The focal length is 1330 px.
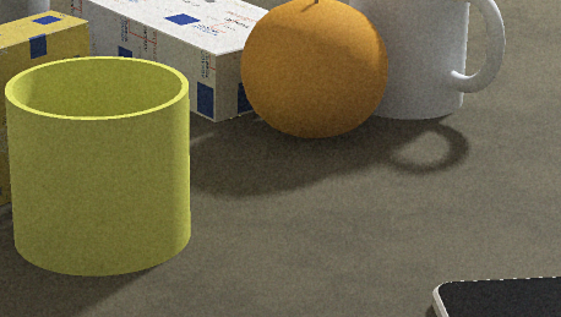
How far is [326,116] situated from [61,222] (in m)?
0.182

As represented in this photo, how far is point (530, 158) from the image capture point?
732mm

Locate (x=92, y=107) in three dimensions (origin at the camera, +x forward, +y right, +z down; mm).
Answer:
(655, -92, -25)

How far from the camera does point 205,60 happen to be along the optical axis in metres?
0.765

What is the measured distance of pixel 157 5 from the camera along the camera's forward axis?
841 mm

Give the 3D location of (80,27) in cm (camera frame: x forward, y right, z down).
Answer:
(67.7, -10.2, -6.6)

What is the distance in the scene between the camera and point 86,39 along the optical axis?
26.88 inches

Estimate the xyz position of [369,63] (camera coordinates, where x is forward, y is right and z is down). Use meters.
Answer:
(0.720, 0.048, -0.052)

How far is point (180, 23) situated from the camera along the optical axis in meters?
0.807

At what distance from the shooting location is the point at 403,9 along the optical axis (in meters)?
0.757

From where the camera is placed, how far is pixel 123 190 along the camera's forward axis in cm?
58.9

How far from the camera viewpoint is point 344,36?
2.344ft

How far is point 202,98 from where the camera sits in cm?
77.6
